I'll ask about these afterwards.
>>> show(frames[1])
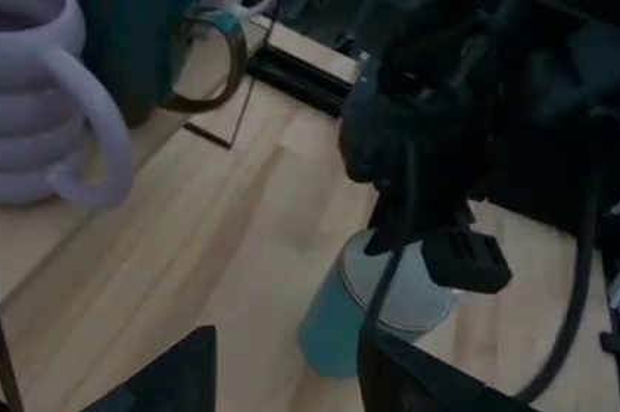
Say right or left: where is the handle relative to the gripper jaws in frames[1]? left
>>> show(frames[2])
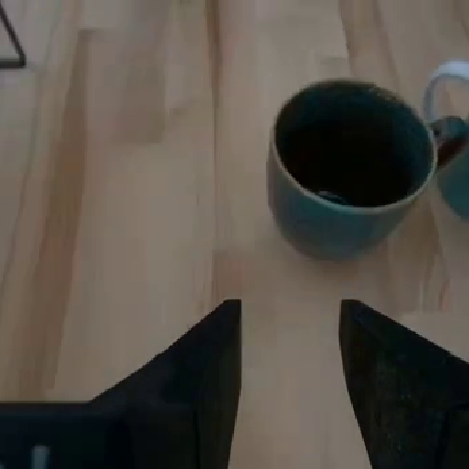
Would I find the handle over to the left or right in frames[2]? right
